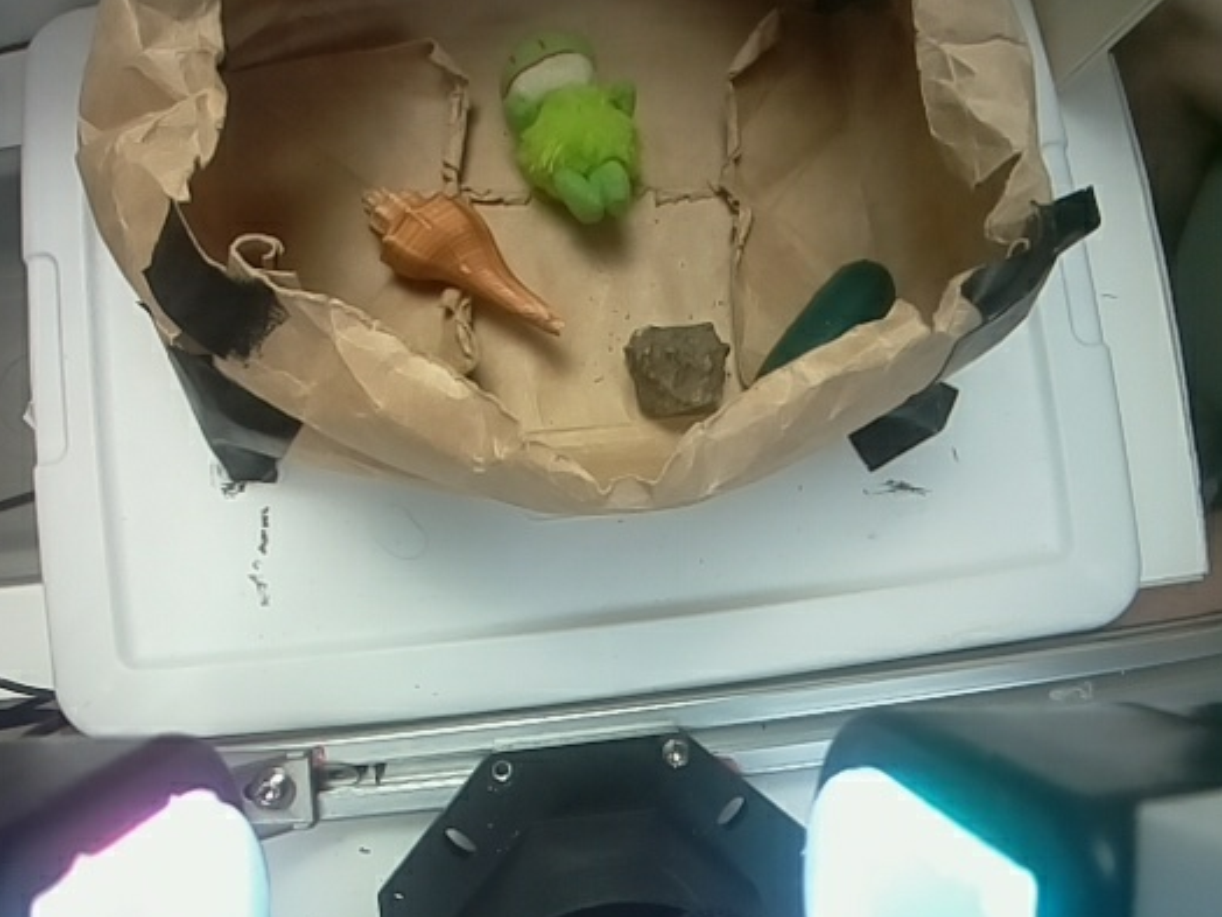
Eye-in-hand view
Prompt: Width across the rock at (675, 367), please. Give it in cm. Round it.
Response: 3

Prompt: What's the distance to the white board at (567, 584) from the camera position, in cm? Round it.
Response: 29

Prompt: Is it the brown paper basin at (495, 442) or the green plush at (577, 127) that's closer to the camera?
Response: brown paper basin

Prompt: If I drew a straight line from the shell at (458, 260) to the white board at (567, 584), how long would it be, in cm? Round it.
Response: 12

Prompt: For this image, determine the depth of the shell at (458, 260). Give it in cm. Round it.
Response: 26

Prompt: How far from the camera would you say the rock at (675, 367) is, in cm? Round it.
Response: 27

